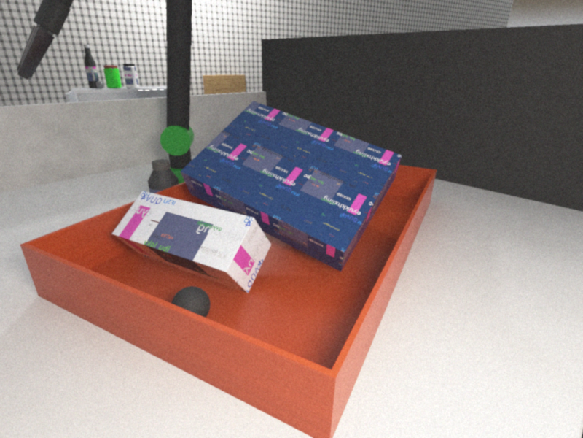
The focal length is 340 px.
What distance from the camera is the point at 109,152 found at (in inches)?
36.22

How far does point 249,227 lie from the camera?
1.355 ft

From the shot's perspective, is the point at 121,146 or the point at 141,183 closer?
the point at 141,183

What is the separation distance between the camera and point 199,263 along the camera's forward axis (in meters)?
0.404

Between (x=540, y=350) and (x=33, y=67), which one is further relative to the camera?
(x=33, y=67)

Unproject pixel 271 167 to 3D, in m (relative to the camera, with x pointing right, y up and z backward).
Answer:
(-0.031, 0.080, -0.529)

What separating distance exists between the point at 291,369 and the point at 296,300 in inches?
6.85

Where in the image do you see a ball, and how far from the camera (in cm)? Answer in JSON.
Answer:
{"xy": [193, 300], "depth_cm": 36.9}

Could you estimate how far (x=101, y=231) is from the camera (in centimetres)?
49.2

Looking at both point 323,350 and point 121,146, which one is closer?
point 323,350

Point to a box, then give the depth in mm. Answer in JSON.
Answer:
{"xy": [294, 180], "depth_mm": 512}

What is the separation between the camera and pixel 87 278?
0.358m

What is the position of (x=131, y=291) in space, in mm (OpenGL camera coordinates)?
(-153, -69, -326)

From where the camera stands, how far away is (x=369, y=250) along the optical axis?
1.812 ft

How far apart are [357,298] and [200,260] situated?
0.203 meters

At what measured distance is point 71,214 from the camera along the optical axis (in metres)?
0.667

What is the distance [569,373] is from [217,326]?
348 mm

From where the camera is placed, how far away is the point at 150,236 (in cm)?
44.7

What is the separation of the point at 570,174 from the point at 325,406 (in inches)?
30.14
